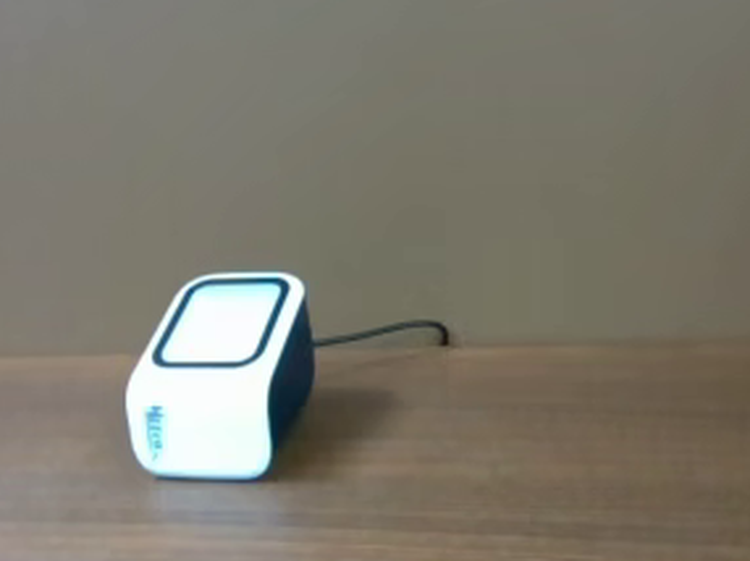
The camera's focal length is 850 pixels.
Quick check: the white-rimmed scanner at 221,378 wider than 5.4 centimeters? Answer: Yep
